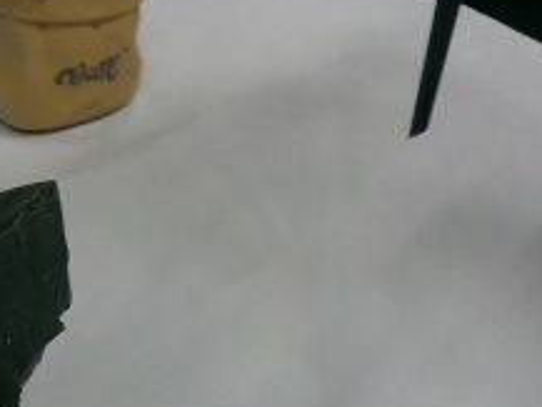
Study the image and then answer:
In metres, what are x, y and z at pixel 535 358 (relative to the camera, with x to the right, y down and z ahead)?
(0.114, 0.067, 0.232)

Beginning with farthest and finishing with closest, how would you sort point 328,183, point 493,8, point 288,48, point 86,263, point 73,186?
1. point 493,8
2. point 288,48
3. point 328,183
4. point 73,186
5. point 86,263

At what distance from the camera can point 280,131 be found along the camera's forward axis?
309 millimetres

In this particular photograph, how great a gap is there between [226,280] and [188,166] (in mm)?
72

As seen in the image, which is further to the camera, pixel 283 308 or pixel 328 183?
pixel 328 183

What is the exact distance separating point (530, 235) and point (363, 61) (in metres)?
0.17

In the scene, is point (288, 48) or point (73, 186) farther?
point (288, 48)

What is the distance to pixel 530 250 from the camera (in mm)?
282

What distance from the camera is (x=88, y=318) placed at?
7.91 inches

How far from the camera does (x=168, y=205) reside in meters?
0.25

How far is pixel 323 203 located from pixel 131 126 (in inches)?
4.26

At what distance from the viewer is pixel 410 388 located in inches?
8.24

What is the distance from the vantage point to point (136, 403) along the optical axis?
7.20 inches

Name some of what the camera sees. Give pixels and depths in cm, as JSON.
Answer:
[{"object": "pot", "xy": [53, 23], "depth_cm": 22.9}]

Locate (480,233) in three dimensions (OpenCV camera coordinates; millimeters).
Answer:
(110, 16, 283)

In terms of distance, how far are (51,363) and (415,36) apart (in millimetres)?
376

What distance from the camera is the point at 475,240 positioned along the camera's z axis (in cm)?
27.9

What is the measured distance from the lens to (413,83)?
0.38 m
